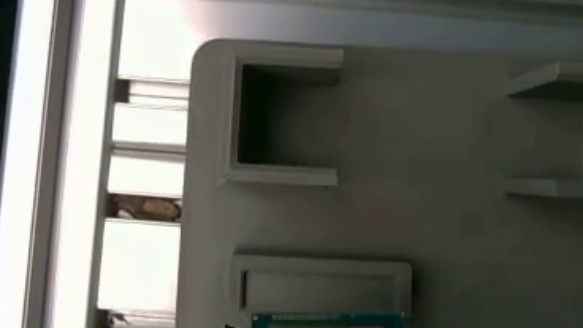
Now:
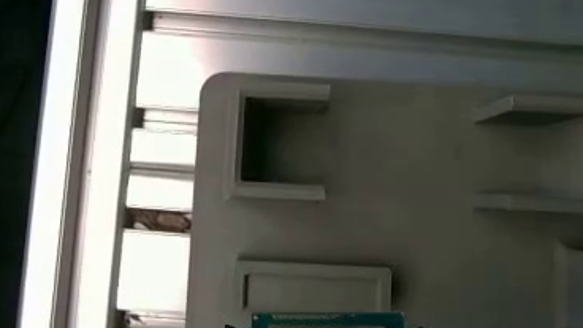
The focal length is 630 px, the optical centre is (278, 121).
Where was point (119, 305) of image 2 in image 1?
[101, 303]
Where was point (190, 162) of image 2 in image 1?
[181, 142]
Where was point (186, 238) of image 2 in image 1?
[176, 228]
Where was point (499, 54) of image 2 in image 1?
[535, 19]
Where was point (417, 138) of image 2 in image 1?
[441, 115]
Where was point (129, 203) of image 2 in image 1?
[111, 188]
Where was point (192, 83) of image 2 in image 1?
[183, 51]
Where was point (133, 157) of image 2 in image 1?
[116, 136]
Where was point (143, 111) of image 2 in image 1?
[128, 84]
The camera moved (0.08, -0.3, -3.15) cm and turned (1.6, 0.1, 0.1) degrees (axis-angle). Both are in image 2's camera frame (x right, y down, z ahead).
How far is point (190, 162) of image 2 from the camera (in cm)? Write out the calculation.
Same point in image 1: (181, 142)
Lens distortion: small
With the camera's turn undone = (181, 142) rotated by (-1.6, -0.1, -0.1) degrees = (180, 160)
Disparity in x = 180 - 190 = -10 px
Pixels from centre = 180 - 278 = -98 px
Depth = (focal length × move right - pixels from centre × move ahead) / disparity = (630 × 0.08 - (-98) × (-3.15)) / (-10) = (50.4 - 308.7) / (-10) = -258.3 / (-10) = 25.8 cm
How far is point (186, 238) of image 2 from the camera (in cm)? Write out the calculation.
Same point in image 1: (176, 228)
Lens distortion: small
With the camera's turn undone = (176, 228) rotated by (-1.6, -0.1, -0.1) degrees = (175, 246)
Disparity in x = 175 - 186 = -11 px
Pixels from centre = 175 - 278 = -103 px
Depth = (focal length × move right - pixels from centre × move ahead) / disparity = (630 × 0.08 - (-103) × (-3.15)) / (-11) = (50.4 - 324.45) / (-11) = -274.05 / (-11) = 24.9 cm
